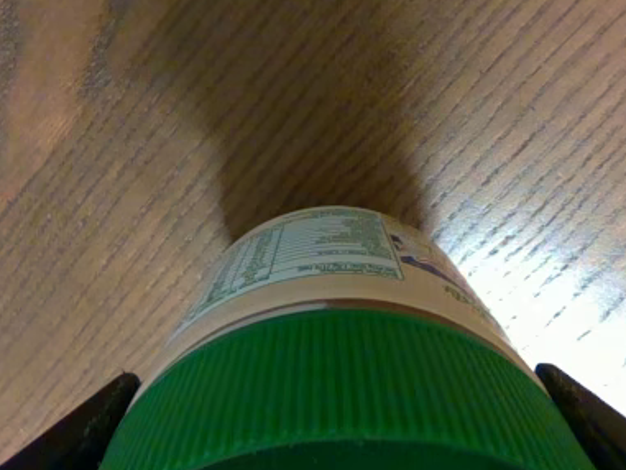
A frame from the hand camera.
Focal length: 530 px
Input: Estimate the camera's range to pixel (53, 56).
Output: 13.6 centimetres
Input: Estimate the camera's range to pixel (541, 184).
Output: 13.5 centimetres
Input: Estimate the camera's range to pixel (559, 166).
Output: 13.2 centimetres
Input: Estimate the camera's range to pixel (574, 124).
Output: 12.8 centimetres
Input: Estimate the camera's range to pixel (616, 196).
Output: 13.4 centimetres
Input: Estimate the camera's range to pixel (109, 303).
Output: 16.3 centimetres
